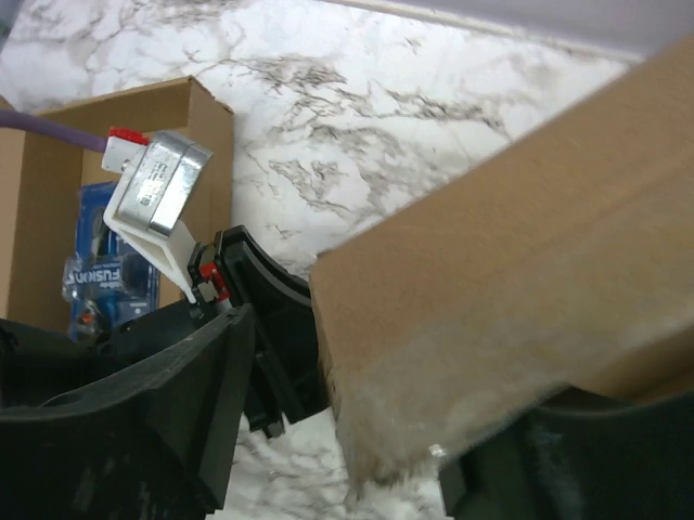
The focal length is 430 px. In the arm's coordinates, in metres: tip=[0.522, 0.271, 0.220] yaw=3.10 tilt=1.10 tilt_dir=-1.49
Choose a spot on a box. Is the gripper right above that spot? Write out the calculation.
Box: pixel (45, 170)
Going straight down, the gripper lands at: (406, 338)
Offset right in the image ~ -0.335 m
Offset up in the image ~ 0.164 m
Image right, in the arm's axes = (cos(yaw), sin(yaw)) = (cos(3.10), sin(3.10)) = (-0.999, 0.042)
Image up, in the arm's axes = (-sin(yaw), cos(yaw)) = (-0.042, -0.999)
Move = offset right * image right + offset up * image up = -0.335 * (-0.999, 0.042) + 0.164 * (-0.042, -0.999) = (0.328, -0.178) m
Goal = tip + move = (0.522, 0.271) + (0.328, -0.178) = (0.850, 0.093) m
Length of the move = sqrt(0.328**2 + (-0.178)**2) = 0.373 m
Lined up (within 0.02 m)? 0.373 >= 0.02, so no
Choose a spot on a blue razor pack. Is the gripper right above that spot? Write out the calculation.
Blue razor pack: pixel (110, 282)
Going straight down, the gripper lands at: (406, 338)
Offset right in the image ~ -0.257 m
Offset up in the image ~ 0.053 m
Image right, in the arm's axes = (cos(yaw), sin(yaw)) = (cos(3.10), sin(3.10)) = (-0.999, 0.042)
Image up, in the arm's axes = (-sin(yaw), cos(yaw)) = (-0.042, -0.999)
Move = offset right * image right + offset up * image up = -0.257 * (-0.999, 0.042) + 0.053 * (-0.042, -0.999) = (0.255, -0.064) m
Goal = tip + move = (0.522, 0.271) + (0.255, -0.064) = (0.777, 0.207) m
Length of the move = sqrt(0.255**2 + (-0.064)**2) = 0.263 m
Lined up (within 0.02 m)? 0.263 >= 0.02, so no
